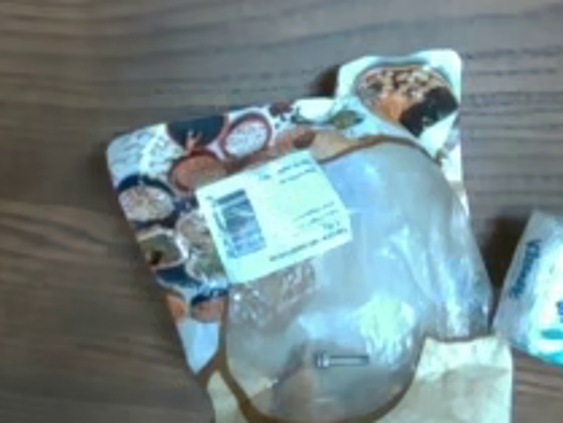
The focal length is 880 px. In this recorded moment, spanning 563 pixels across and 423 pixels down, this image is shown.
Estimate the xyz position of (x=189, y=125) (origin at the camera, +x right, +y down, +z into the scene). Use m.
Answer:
(-0.033, -0.031, 0.313)

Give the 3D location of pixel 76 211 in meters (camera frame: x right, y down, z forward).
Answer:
(-0.085, 0.000, 0.358)

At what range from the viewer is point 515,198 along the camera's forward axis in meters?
0.380

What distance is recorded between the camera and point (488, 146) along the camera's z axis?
0.378 meters

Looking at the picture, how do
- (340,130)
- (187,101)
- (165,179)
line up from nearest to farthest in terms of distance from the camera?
(165,179) < (340,130) < (187,101)

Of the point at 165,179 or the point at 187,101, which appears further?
the point at 187,101

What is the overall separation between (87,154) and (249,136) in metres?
0.078

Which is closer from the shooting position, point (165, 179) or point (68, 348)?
point (165, 179)

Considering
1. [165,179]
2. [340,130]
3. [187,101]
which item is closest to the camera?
[165,179]

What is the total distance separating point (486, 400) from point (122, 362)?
147 mm

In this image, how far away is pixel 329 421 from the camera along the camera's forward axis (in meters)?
0.338

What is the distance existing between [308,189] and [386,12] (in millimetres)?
95

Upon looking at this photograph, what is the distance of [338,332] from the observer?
0.356 meters

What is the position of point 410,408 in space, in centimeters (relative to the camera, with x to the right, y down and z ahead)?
(4.9, 7.6, 34.2)

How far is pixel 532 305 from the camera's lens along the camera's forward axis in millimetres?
335

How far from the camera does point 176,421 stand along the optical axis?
14.40 inches

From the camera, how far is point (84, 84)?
1.169 feet

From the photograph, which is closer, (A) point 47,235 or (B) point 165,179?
(B) point 165,179

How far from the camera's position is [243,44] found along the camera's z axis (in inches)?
14.31

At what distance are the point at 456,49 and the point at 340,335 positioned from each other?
129 millimetres

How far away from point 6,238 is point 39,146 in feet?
0.132

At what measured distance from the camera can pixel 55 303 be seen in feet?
1.174

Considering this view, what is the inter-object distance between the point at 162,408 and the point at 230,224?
9.9cm
